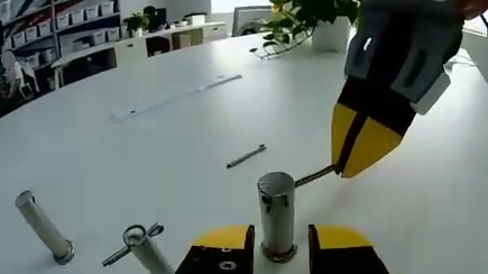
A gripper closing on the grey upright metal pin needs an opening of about 1.9 cm.
